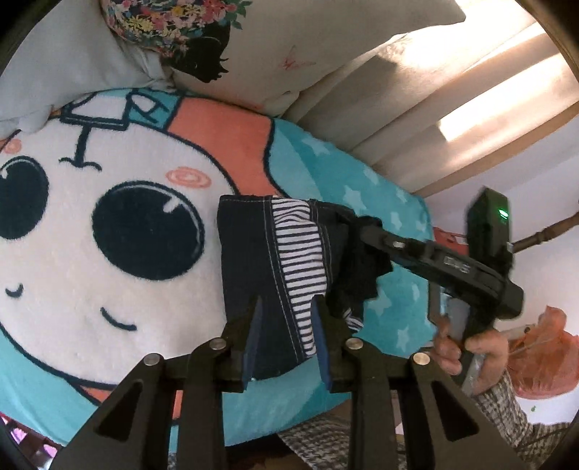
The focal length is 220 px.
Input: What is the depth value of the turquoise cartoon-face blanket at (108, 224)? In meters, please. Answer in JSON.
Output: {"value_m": 0.15}
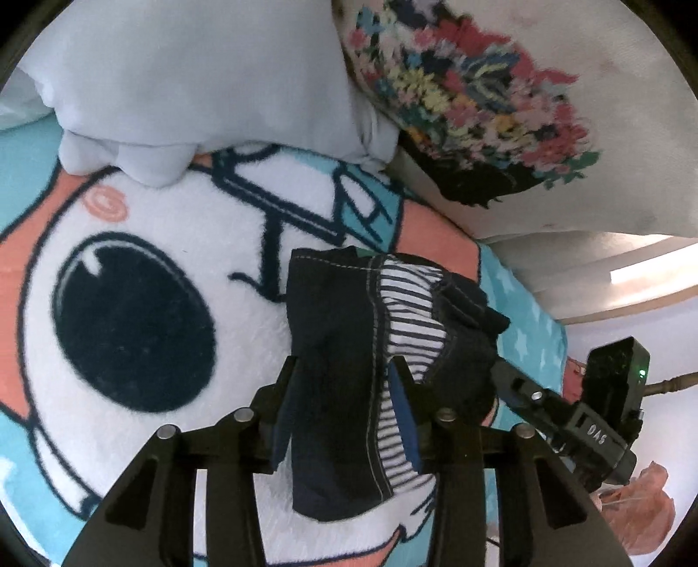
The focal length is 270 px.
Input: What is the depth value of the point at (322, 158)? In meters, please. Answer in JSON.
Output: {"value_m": 0.19}
